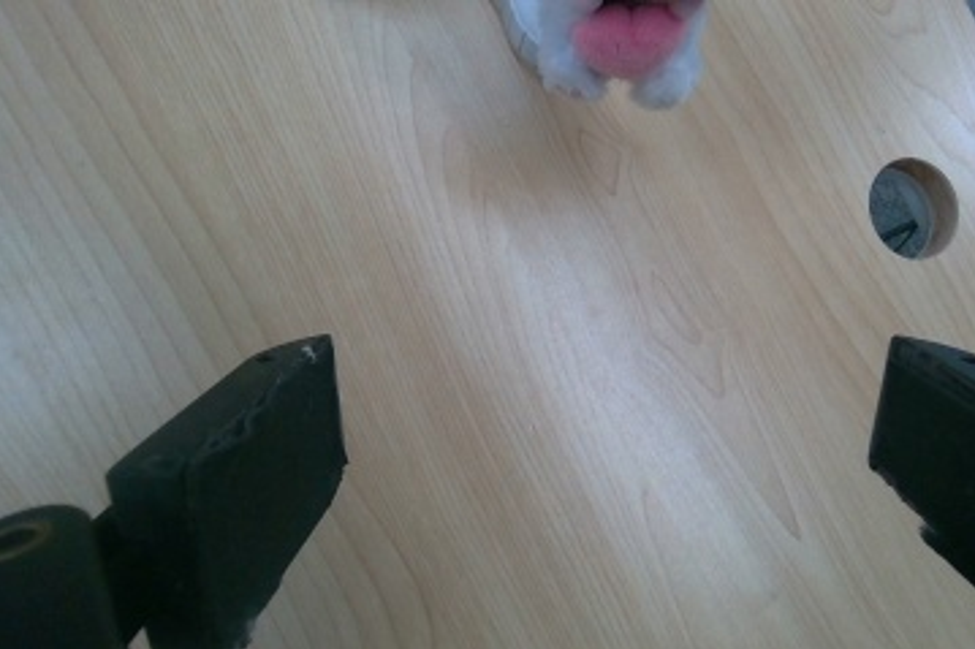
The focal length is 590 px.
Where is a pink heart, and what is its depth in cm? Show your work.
Location: (628, 36)
Endpoints: (574, 44), (680, 39)
Span in the image = √((680 − 574)² + (44 − 39)²) = 106 px
Actual span ≈ 3.0 cm
Distance = focal length × actual span ÷ span in the image = 590 × 3.0 ÷ 106 = 16.7 cm
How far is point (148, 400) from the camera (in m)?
0.216
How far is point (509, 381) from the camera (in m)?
0.240
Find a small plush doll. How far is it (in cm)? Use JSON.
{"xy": [590, 42], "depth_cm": 16.9}
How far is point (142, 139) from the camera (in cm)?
22.2
